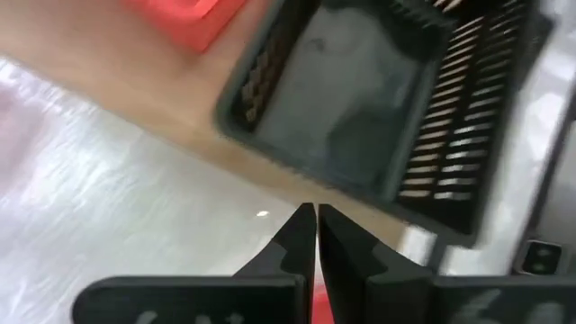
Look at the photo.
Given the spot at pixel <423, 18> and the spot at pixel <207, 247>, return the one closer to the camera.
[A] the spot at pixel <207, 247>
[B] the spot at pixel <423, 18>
[B] the spot at pixel <423, 18>
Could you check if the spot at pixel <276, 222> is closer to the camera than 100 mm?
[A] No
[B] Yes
[A] No
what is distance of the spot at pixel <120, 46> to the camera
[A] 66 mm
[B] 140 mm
[B] 140 mm
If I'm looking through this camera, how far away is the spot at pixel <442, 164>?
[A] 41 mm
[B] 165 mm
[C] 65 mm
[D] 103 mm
[B] 165 mm
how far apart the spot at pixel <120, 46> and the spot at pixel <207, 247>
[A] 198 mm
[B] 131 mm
[A] 198 mm
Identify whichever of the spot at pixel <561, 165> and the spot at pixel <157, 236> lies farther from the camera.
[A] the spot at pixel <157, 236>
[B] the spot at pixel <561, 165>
[B] the spot at pixel <561, 165>
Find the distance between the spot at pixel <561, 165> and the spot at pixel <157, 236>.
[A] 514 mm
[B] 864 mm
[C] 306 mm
[A] 514 mm
